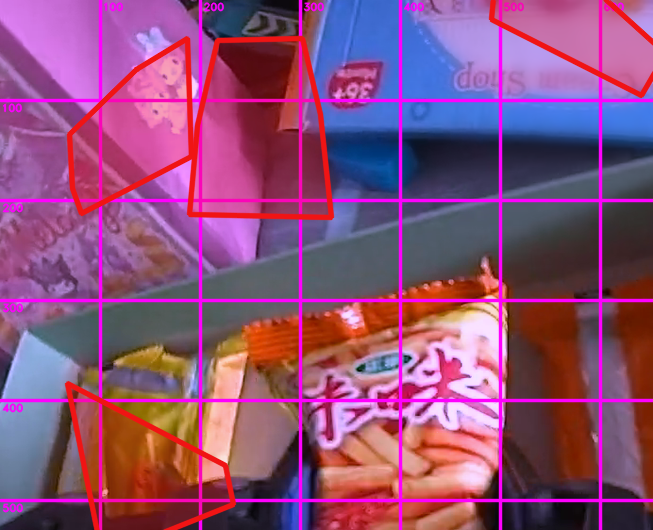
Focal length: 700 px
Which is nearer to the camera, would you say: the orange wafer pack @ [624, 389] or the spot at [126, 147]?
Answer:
the orange wafer pack @ [624, 389]
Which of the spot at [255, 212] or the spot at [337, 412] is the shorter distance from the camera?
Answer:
the spot at [337, 412]
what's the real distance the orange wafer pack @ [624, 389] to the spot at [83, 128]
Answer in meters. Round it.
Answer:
0.25 metres
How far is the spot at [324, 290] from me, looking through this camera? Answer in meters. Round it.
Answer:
0.31 metres
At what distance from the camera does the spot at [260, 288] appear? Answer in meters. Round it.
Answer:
0.31 metres
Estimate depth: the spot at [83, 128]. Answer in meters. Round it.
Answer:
0.31 metres
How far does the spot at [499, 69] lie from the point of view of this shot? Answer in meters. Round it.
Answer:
0.31 metres
